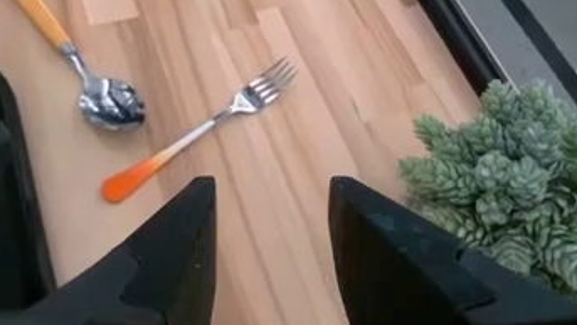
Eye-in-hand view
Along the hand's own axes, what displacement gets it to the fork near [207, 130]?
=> left by 2.7 centimeters / down by 10.5 centimeters / forward by 28.1 centimeters
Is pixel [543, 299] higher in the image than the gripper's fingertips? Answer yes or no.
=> no
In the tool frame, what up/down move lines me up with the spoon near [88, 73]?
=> down by 6.7 centimeters
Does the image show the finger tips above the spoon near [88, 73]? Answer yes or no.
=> no
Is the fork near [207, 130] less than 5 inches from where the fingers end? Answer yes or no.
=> no
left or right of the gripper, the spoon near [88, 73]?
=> left
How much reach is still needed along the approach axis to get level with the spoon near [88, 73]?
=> approximately 30.3 centimeters
